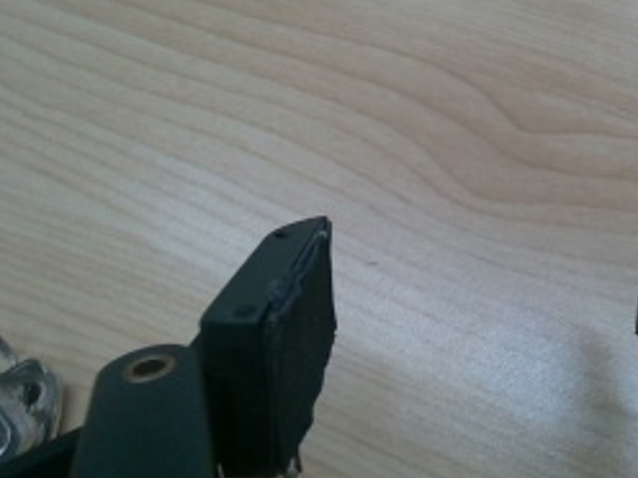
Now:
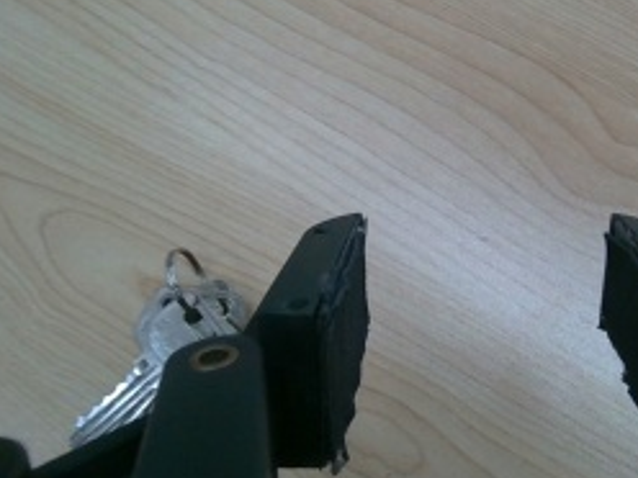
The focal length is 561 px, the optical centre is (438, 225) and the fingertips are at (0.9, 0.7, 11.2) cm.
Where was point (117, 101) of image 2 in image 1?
out of view
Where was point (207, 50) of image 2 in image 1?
[42, 96]
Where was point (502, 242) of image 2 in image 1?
[396, 265]
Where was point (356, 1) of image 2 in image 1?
[215, 25]
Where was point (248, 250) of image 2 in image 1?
[76, 318]
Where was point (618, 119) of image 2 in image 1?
[523, 106]
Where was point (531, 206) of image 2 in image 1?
[427, 217]
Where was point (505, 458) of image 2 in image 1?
out of view
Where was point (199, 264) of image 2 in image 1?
[6, 342]
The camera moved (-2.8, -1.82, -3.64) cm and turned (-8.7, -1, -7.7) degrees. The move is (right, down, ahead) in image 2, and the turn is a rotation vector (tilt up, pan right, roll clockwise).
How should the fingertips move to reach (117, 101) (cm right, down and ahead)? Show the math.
In image 1: out of view, so can't triangulate
Depth ≈ 19.6 cm
Right of the camera = (x - centre x) * depth / focal length = (117 - 438) * 19.6 / 561 = -11.2 cm
Down from the camera = (y - centre y) * depth / focal length = (101 - 225) * 19.6 / 561 = -4.3 cm
From the fingertips = (right, down, depth) - fingertips = (-11.2, -4.3, 19.6) - (0.9, 0.7, 11.2) = (-12.1, -5.0, 8.4) cm
Is that point where the fingertips would close? no
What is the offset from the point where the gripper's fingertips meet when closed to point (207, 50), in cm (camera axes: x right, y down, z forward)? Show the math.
In image 1: (42, 96)
Lens distortion: small
Without the rotation = (42, 96) rotated by (8.7, 1, 7.7) degrees = (63, -50)
Shift in x = 63 - 207 = -144 px
Pixels from centre = 63 - 438 = -375 px
Depth = (focal length * move right - pixels from centre * move ahead) / shift = (561 * (-2.8) - (-375) * (-3.64)) / (-144) = (-1570.8 - 1365) / (-144) = -2935.8 / (-144) = 20.4 cm
Right of the camera = (x - centre x) * depth / focal length = (207 - 438) * 20.4 / 561 = -8.4 cm
Down from the camera = (y - centre y) * depth / focal length = (50 - 225) * 20.4 / 561 = -6.4 cm
From the fingertips = (right, down, depth) - fingertips = (-8.4, -6.4, 20.4) - (0.9, 0.7, 11.2) = (-9.3, -7.1, 9.2) cm
Is that point where the fingertips would close? no
